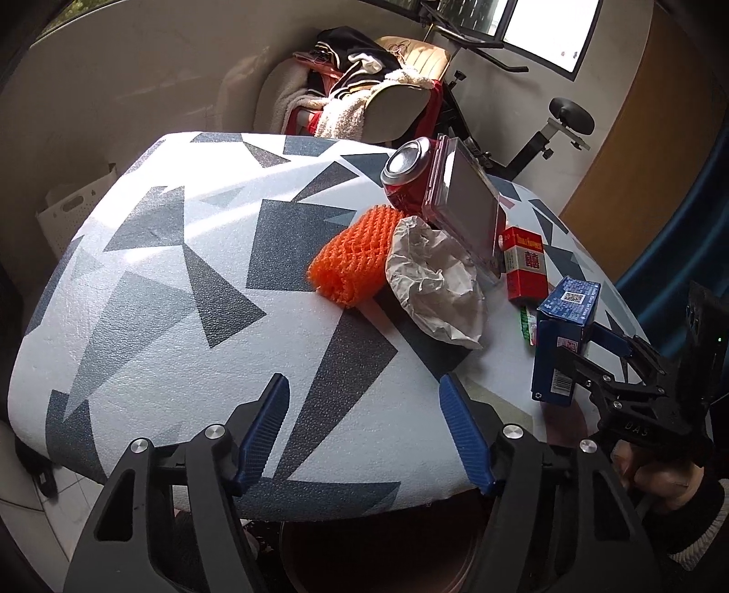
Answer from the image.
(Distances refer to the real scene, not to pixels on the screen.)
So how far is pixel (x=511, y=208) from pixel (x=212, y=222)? 20.6 in
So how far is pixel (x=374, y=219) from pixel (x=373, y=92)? 27.5 in
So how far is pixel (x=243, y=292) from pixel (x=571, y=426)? 13.9 in
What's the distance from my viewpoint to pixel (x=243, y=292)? 9.0 in
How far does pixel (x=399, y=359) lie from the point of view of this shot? 8.8 in
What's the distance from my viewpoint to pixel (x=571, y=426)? 8.4 in
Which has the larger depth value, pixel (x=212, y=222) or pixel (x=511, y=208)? pixel (x=511, y=208)
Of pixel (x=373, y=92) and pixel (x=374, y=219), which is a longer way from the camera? pixel (x=373, y=92)
